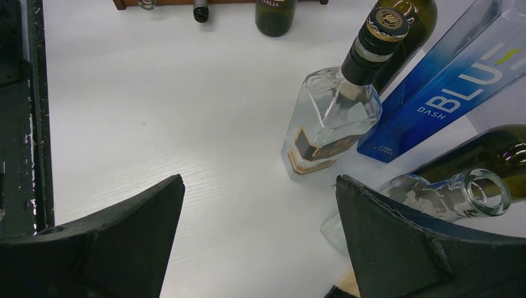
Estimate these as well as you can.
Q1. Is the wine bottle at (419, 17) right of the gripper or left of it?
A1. right

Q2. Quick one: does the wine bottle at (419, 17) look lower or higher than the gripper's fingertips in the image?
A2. The wine bottle at (419, 17) is higher in the image.

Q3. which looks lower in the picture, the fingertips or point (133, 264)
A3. Point (133, 264) is lower in the picture.

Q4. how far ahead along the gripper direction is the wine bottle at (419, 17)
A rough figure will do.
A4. 21 centimetres from the fingertips.

